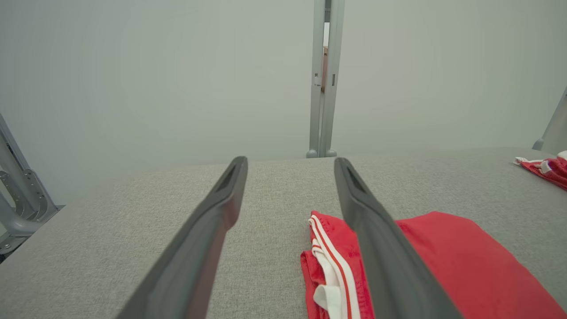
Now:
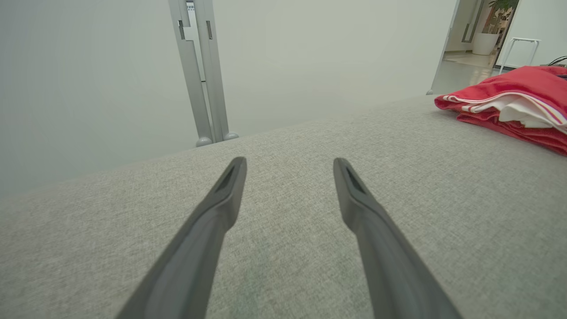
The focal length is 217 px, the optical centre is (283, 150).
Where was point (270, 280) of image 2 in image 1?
hidden
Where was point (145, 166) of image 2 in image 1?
[299, 163]
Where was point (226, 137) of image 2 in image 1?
[327, 152]
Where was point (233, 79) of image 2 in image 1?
[342, 112]
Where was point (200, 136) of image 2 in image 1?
[310, 148]
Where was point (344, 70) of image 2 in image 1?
[439, 112]
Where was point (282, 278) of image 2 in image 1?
hidden
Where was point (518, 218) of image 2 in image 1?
[505, 233]
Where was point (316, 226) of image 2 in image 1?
[385, 206]
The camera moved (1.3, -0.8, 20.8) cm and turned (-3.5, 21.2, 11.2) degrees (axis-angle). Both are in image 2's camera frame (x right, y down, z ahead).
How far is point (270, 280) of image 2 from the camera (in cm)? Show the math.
In image 1: hidden, so can't triangulate
Depth ≈ 11.2 cm
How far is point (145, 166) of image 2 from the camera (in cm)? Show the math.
In image 1: (299, 163)
Lens distortion: small
With the camera's turn undone = (299, 163) rotated by (3.5, -21.2, -11.2) degrees = (218, 155)
Disparity in x = 218 − 145 = 73 px
Pixels from centre = 218 − 283 = -65 px
Depth = (focal length × move right − pixels from centre × move ahead) / disparity = (217 × 1.3 − (-65) × 20.8) / 73 = (282.1 − (-1352)) / 73 = 1634.1 / 73 = 22.4 cm
